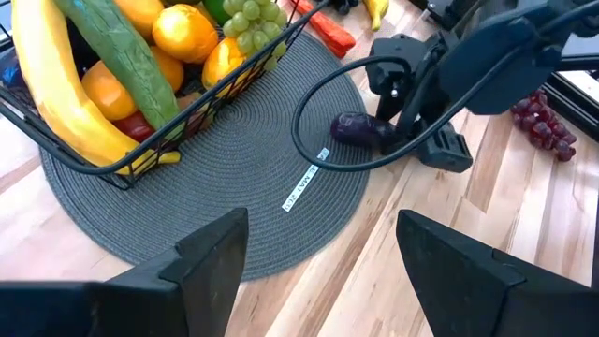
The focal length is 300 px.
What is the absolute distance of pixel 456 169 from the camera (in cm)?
32.3

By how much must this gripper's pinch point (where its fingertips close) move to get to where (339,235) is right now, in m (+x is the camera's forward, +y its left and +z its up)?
(0.231, -0.032, -0.053)

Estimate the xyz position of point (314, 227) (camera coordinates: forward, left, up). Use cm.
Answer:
(33.5, -1.4, -6.2)

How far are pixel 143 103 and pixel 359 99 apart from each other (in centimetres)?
27.4

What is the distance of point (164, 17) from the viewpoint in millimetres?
289

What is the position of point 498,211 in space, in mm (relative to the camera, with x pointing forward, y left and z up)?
(423, -278, -56)

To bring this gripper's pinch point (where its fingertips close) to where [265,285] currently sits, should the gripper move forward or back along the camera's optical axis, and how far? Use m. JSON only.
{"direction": "forward", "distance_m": 0.189}

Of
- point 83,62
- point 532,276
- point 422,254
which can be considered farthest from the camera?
point 83,62

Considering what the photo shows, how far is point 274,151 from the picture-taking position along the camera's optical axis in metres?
0.355

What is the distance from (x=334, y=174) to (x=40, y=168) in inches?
11.67

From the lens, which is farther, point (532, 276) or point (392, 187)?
point (392, 187)

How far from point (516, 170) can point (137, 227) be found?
523mm

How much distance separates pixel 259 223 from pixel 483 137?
379 millimetres

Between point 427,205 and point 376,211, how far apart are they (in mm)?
76

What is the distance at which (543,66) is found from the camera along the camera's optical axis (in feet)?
0.781

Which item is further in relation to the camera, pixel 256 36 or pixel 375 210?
pixel 375 210

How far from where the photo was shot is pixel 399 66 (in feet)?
1.046

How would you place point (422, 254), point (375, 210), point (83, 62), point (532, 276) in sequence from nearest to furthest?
1. point (532, 276)
2. point (422, 254)
3. point (83, 62)
4. point (375, 210)

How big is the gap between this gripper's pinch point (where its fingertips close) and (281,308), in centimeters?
22.1

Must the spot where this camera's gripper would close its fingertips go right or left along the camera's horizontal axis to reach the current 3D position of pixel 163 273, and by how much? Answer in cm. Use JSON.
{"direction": "left", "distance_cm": 3.8}

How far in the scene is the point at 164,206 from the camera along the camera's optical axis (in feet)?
0.979

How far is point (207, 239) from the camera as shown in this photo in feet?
0.257

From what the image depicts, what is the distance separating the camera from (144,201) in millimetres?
295

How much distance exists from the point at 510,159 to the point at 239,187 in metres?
0.422

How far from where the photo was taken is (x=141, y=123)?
0.289m

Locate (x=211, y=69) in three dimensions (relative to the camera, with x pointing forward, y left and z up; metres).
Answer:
(0.313, 0.093, 0.105)

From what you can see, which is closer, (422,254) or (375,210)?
(422,254)
